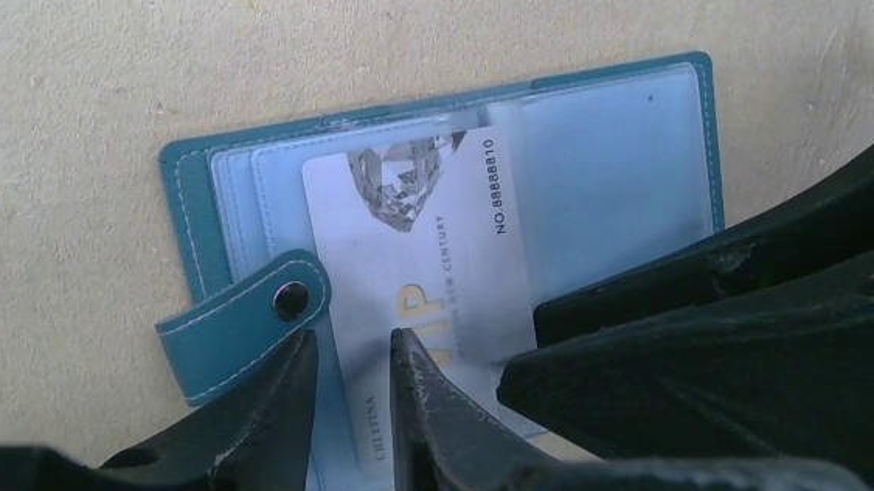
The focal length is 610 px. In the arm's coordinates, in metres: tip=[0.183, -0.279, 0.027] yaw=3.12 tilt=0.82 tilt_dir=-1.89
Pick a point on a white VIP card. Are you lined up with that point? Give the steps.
White VIP card: at (416, 229)
Where the gripper would land if lowered straight down: (347, 339)
Error right in the image ≈ 0.017 m
Error up in the image ≈ 0.027 m
Image right, in the arm's axes = (cos(yaw), sin(yaw)) = (cos(3.12), sin(3.12)) = (-1.000, 0.022)
Image up, in the arm's axes = (-sin(yaw), cos(yaw)) = (-0.022, -1.000)
Move = error right × image right + error up × image up = 0.017 × (-1.000, 0.022) + 0.027 × (-0.022, -1.000) = (-0.018, -0.027) m
New position = tip + move = (0.183, -0.279) + (-0.018, -0.027) = (0.165, -0.306) m
Length of the move = √((-0.018)² + (-0.027)²) = 0.032 m
Lined up (within 0.02 m)? 0.032 ≥ 0.02, so no
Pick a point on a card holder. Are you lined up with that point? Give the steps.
Card holder: at (613, 146)
Where the gripper would land if lowered straight down: (347, 339)
Error right in the image ≈ 0.077 m
Error up in the image ≈ 0.051 m
Image right, in the arm's axes = (cos(yaw), sin(yaw)) = (cos(3.12), sin(3.12)) = (-1.000, 0.022)
Image up, in the arm's axes = (-sin(yaw), cos(yaw)) = (-0.022, -1.000)
Move = error right × image right + error up × image up = 0.077 × (-1.000, 0.022) + 0.051 × (-0.022, -1.000) = (-0.078, -0.049) m
New position = tip + move = (0.183, -0.279) + (-0.078, -0.049) = (0.105, -0.328) m
Length of the move = √((-0.078)² + (-0.049)²) = 0.092 m
Lined up (within 0.02 m)? 0.092 ≥ 0.02, so no
